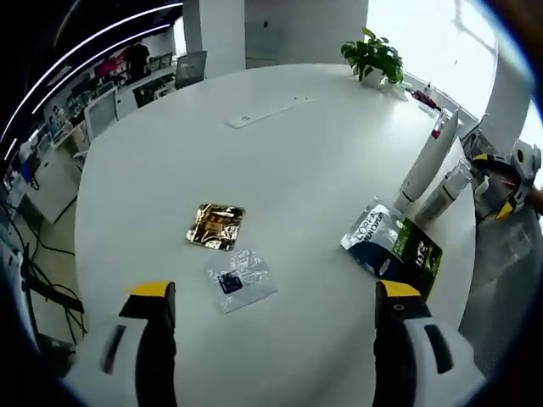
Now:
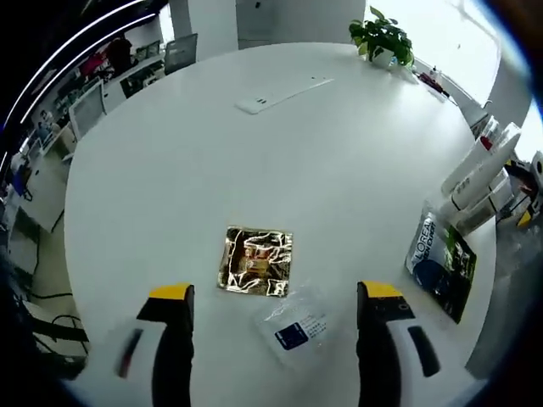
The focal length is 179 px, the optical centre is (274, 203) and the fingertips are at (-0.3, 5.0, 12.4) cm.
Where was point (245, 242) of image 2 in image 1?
[211, 211]
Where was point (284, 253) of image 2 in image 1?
[236, 221]
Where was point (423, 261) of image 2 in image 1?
[363, 242]
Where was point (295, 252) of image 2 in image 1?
[244, 221]
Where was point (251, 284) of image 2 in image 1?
[209, 240]
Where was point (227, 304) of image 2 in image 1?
[190, 253]
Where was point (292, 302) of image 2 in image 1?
[234, 256]
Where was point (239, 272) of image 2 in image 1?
[202, 231]
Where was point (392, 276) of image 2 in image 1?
[328, 250]
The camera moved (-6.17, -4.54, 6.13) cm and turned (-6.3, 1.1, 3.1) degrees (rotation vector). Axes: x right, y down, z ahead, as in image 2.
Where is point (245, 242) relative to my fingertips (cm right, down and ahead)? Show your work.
Match in image 1: (211, 211)
Lens distortion: small
Corrected for the turn = (211, 211) rotated by (6.3, -1.1, -3.1) degrees = (207, 195)
Parallax in y = 195 - 242 = -47 px
Pixels from centre = 195 - 203 = -8 px
Depth = (focal length * move down - pixels from centre * move ahead) / parallax = (179 * (-4.54) - (-8) * 6.13) / (-47) = (-812.66 - (-49.04)) / (-47) = -763.62 / (-47) = 16.2 cm
Right of the camera = (x - centre x) * depth / focal length = (245 - 274) * 16.2 / 179 = -2.6 cm
Down from the camera = (y - centre y) * depth / focal length = (242 - 203) * 16.2 / 179 = 3.5 cm
From the fingertips = (right, down, depth) - fingertips = (-2.6, 3.5, 16.2) - (-0.3, 5.0, 12.4) = (-2.3, -1.5, 3.8) cm
Would closing now pinch that exact spot? no
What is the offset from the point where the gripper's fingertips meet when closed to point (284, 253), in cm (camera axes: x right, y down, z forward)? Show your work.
Match in image 1: (236, 221)
Lens distortion: small
Corrected for the turn = (236, 221) rotated by (6.3, -1.1, -3.1) degrees = (233, 203)
Parallax in x = 233 - 284 = -51 px
Pixels from centre = 233 - 274 = -41 px
Depth = (focal length * move right - pixels from centre * move ahead) / parallax = (179 * (-6.17) - (-41) * 6.13) / (-51) = (-1104.43 - (-251.33)) / (-51) = -853.1 / (-51) = 16.7 cm
Right of the camera = (x - centre x) * depth / focal length = (284 - 274) * 16.7 / 179 = 0.9 cm
Down from the camera = (y - centre y) * depth / focal length = (253 - 203) * 16.7 / 179 = 4.7 cm
From the fingertips = (right, down, depth) - fingertips = (0.9, 4.7, 16.7) - (-0.3, 5.0, 12.4) = (1.2, -0.3, 4.3) cm
Would closing now pinch that exact spot? no
